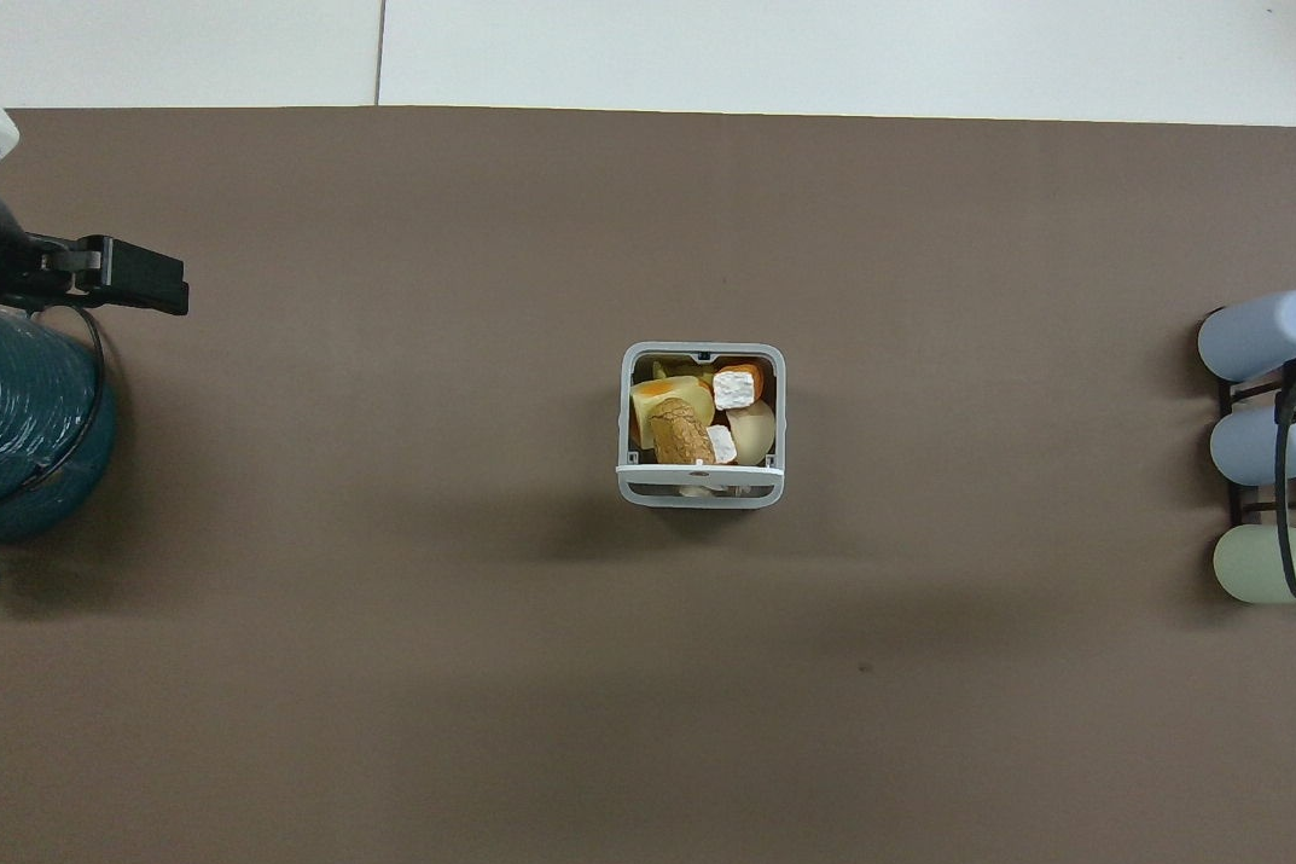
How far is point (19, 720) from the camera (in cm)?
82.4
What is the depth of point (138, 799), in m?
0.816
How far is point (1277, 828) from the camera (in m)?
0.828
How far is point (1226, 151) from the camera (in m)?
0.931
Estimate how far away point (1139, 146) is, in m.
0.930
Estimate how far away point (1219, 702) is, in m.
0.851
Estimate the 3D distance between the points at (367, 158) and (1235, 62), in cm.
99.3
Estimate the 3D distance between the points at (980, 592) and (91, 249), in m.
0.782
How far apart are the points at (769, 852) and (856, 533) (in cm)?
32.9
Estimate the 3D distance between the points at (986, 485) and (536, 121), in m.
0.636
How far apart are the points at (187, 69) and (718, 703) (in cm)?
91.8
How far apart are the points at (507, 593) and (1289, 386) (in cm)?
69.2
